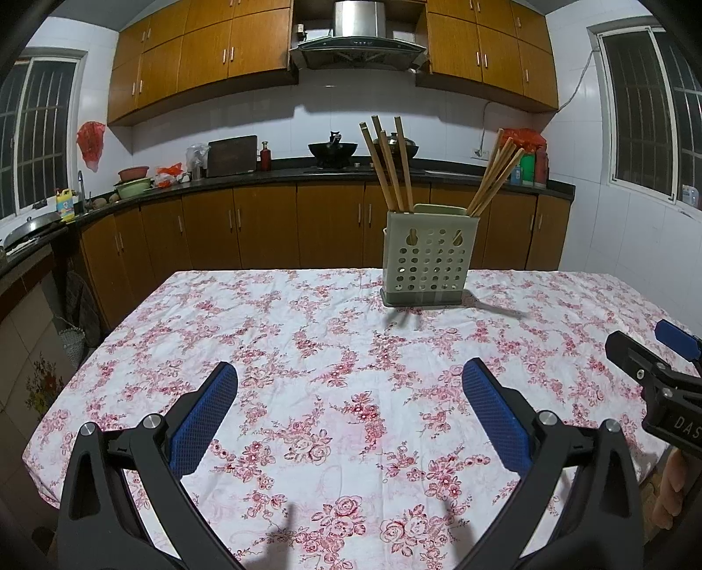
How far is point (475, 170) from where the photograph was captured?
1.90 meters

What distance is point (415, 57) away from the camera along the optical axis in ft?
4.23

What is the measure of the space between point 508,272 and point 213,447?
0.61 meters

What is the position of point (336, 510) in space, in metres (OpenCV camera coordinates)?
(-0.010, 0.161, 0.143)

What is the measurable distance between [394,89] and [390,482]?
2.22 metres

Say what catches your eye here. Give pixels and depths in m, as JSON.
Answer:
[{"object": "holder", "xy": [428, 259], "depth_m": 0.377}, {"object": "table", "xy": [132, 333], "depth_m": 0.306}]

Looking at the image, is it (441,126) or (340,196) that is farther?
(441,126)

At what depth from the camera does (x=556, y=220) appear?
4.956ft

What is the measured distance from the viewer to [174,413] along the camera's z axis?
0.07 meters

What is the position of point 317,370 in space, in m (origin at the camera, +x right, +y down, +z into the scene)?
(-0.035, 0.093, 0.281)

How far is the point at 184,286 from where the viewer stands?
0.46 metres

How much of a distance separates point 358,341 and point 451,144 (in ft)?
6.75

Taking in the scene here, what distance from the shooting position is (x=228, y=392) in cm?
9.7

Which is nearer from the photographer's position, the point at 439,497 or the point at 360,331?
the point at 439,497

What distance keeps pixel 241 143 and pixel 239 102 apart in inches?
14.48

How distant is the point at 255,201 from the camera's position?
1442 mm

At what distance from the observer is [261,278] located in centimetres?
48.8

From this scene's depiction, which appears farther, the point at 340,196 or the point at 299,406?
the point at 340,196
